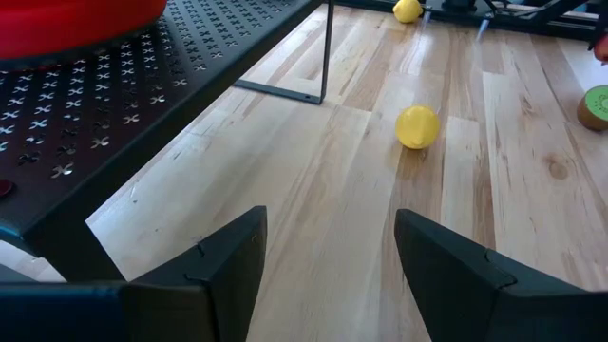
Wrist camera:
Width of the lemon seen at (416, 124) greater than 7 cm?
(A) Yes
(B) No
B
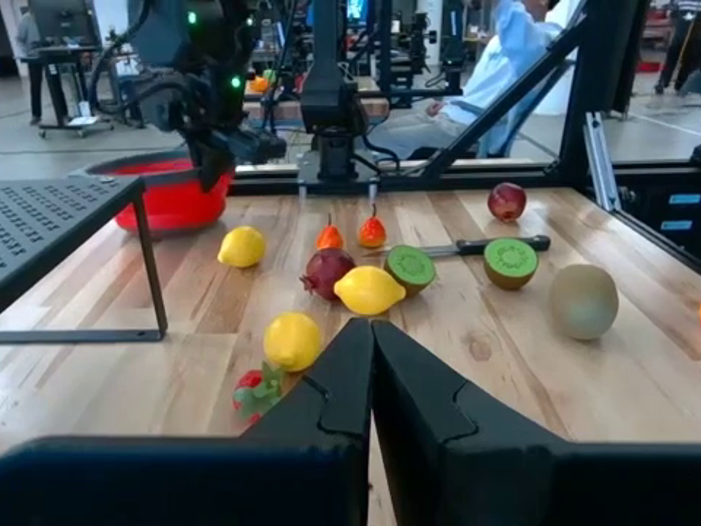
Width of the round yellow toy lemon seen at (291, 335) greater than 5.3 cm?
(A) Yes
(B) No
B
